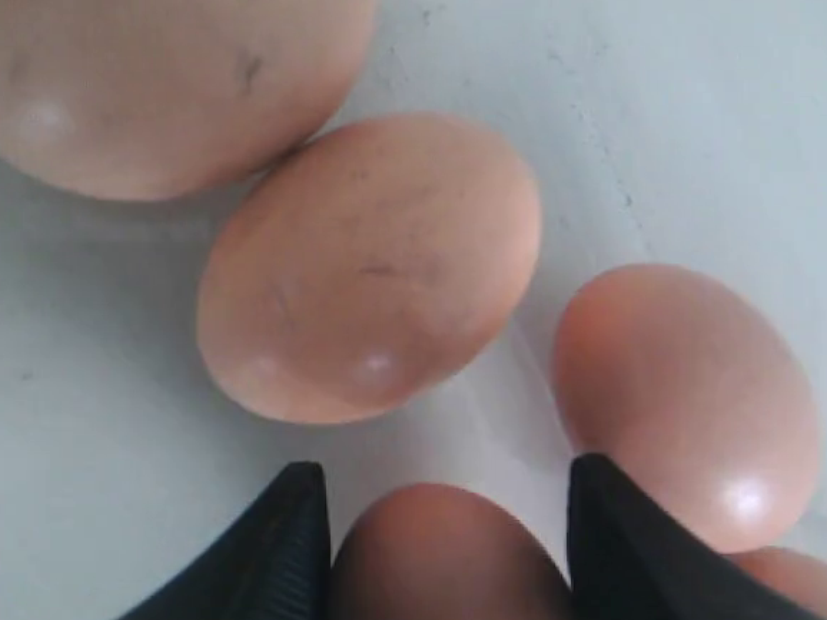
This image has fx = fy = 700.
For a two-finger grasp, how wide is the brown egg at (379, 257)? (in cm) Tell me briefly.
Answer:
3.8 cm, roughly.
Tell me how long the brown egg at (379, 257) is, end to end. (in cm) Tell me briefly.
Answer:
Probably 5.5 cm.
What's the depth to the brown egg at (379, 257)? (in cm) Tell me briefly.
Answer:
The depth is 9.1 cm.
